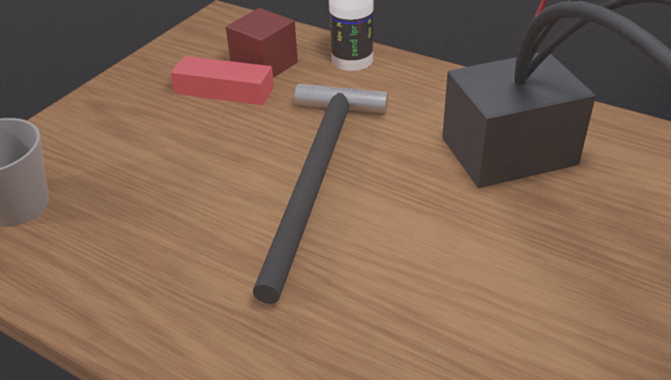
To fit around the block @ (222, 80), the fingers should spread 5 centimeters.
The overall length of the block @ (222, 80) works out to 13 centimeters.
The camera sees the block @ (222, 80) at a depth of 87 centimeters.
